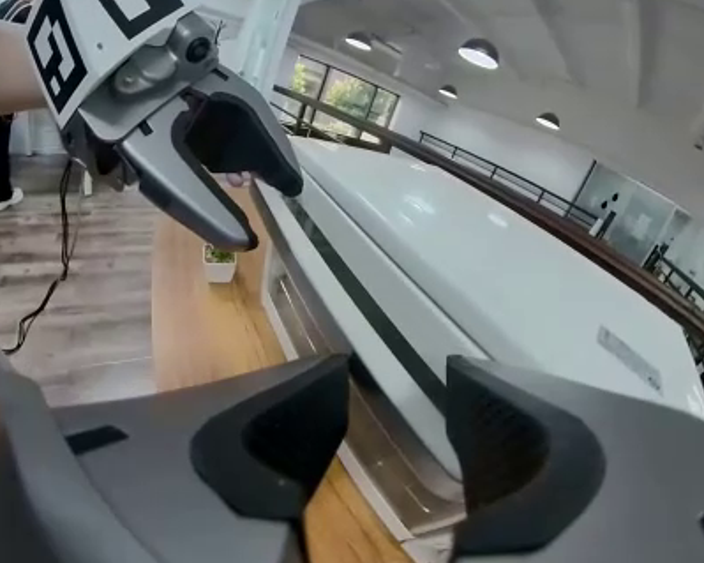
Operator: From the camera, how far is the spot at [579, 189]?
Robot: I'd say 380.1 cm.
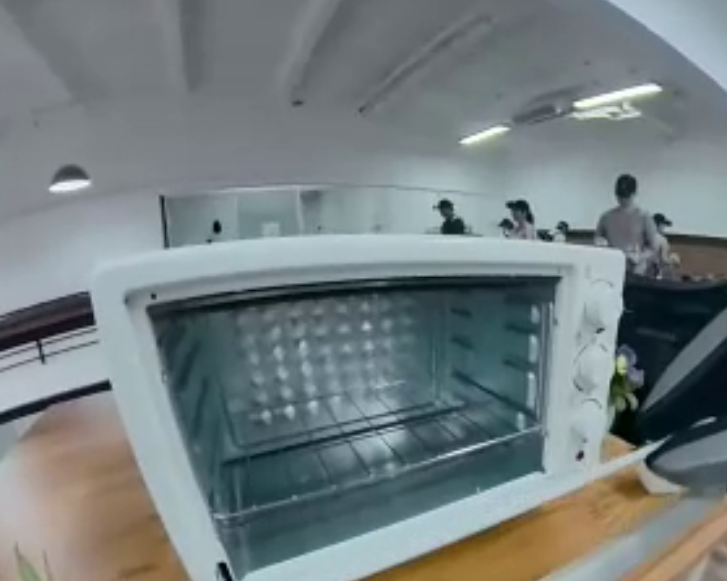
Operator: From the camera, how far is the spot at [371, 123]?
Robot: I'd say 588.8 cm.
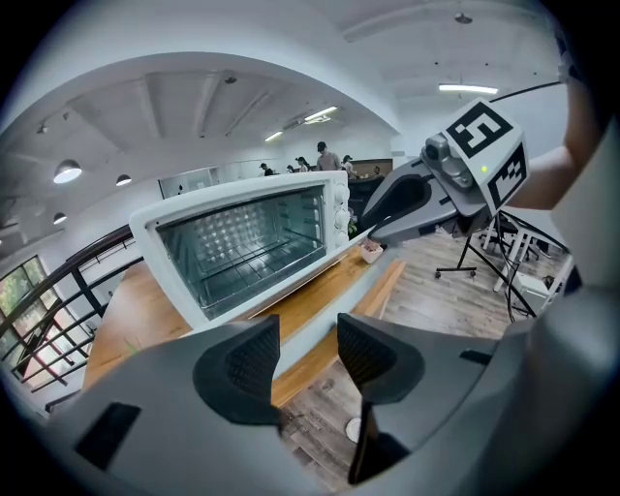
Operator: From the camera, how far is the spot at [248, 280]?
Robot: I'd say 38.5 cm.
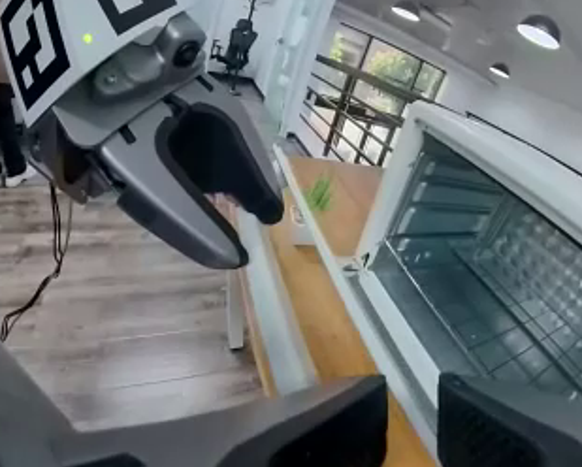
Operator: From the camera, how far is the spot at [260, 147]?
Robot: I'd say 21.7 cm.
